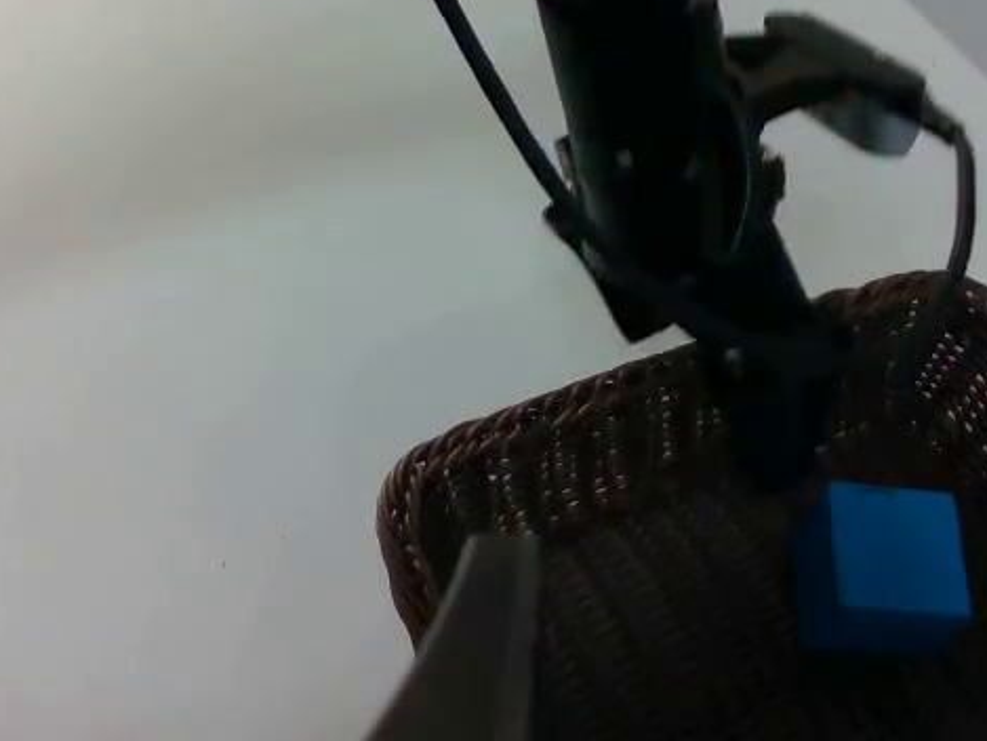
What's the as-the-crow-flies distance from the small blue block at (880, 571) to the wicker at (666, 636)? Approx. 9.0 cm.
